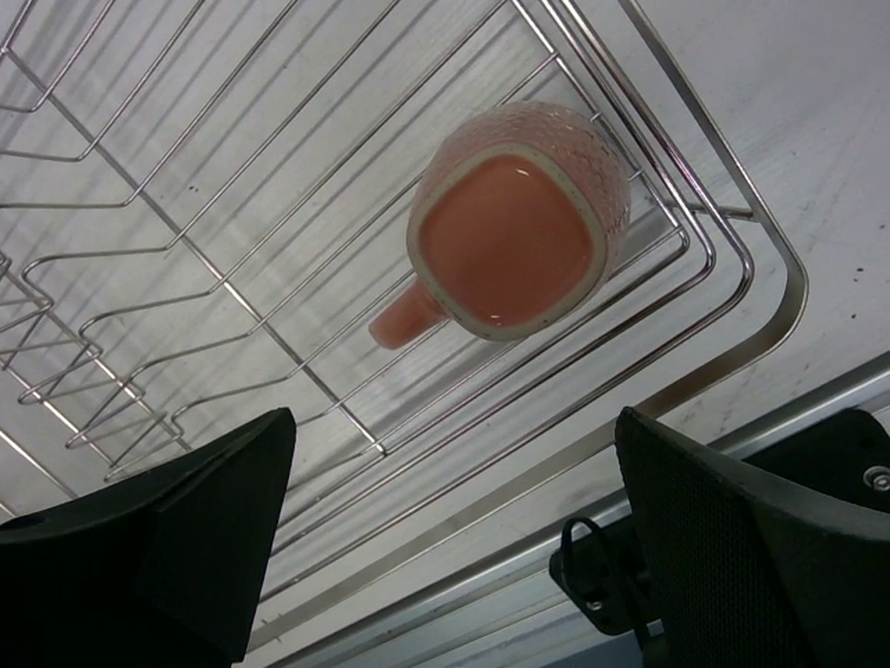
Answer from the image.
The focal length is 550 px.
quick one: does the dish rack at (212, 163) move right or left to get to the salmon-pink cup?
Answer:
Right
The dish rack at (212, 163) is fixed in place. Closer to the camera or farther from it: which way does the salmon-pink cup have to go to reach it?
Answer:
Farther
